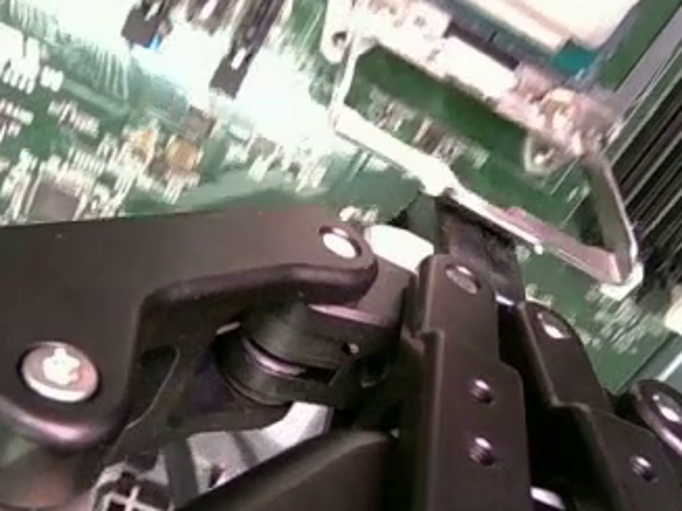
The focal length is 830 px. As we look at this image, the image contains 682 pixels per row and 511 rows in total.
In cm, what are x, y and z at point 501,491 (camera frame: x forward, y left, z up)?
(8.0, -1.6, -2.3)

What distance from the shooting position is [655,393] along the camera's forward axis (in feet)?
0.409

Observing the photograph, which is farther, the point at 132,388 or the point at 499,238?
the point at 499,238

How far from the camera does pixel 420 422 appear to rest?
3.40 inches

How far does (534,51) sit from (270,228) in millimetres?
98

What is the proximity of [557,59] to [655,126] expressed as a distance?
31 mm

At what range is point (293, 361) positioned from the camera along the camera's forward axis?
4.58 inches

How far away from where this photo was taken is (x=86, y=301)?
0.085 meters

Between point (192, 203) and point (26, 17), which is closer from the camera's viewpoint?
point (26, 17)

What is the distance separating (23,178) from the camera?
8.50 inches

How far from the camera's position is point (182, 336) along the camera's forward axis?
102mm

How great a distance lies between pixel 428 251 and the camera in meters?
0.145

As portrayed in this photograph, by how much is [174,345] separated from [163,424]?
0.037 ft

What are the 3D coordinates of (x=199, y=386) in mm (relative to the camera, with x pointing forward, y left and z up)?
(115, 19, -18)

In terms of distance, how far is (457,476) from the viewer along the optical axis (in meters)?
0.079

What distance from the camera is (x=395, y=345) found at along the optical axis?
4.66 inches

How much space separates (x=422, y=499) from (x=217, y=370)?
4.8 centimetres

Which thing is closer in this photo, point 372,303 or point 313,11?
point 372,303

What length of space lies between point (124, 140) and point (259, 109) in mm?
35

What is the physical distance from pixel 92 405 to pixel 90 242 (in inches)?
1.01

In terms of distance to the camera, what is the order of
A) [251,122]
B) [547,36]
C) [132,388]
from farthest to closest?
[251,122]
[547,36]
[132,388]

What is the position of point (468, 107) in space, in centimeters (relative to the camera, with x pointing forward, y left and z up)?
(19.9, -3.1, 3.6)

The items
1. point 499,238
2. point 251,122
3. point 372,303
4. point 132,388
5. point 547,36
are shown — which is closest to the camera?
point 132,388
